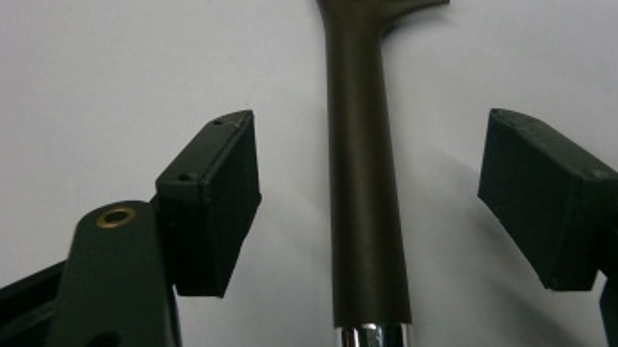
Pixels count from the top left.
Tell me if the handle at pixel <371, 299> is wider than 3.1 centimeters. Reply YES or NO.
NO
